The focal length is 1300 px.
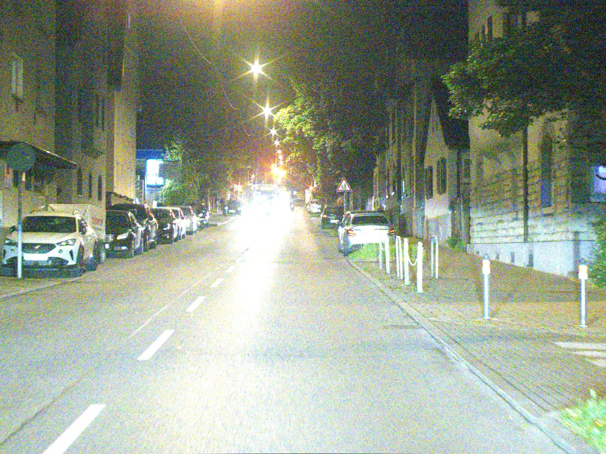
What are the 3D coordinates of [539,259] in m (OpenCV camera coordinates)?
(5.90, 0.81, 32.38)

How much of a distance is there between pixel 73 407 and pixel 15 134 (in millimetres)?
31391

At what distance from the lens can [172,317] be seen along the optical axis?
18225 mm

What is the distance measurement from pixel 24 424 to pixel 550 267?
74.8ft

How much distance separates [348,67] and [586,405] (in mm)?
55634

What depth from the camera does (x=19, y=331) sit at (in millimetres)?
16217

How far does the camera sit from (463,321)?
58.5ft

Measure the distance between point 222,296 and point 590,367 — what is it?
35.3 feet

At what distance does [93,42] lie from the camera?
54.8 metres

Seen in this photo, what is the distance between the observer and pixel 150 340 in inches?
598

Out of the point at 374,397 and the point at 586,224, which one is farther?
the point at 586,224

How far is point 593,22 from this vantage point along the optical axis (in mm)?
22323

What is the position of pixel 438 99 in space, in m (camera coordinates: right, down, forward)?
(6.35, -5.94, 60.86)

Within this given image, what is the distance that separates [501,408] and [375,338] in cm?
562

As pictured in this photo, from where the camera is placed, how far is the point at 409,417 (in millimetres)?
9834

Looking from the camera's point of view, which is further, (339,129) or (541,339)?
(339,129)

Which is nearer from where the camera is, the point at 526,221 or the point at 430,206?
the point at 526,221

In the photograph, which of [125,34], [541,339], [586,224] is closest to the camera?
[541,339]

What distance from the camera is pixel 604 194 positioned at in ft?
91.6

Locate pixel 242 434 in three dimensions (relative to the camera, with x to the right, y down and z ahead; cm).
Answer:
(-42, 143, 899)

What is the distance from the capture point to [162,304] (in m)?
20.6

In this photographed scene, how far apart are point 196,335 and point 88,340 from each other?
52.5 inches

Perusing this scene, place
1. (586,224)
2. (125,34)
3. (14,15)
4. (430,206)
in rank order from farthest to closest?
(125,34), (430,206), (14,15), (586,224)
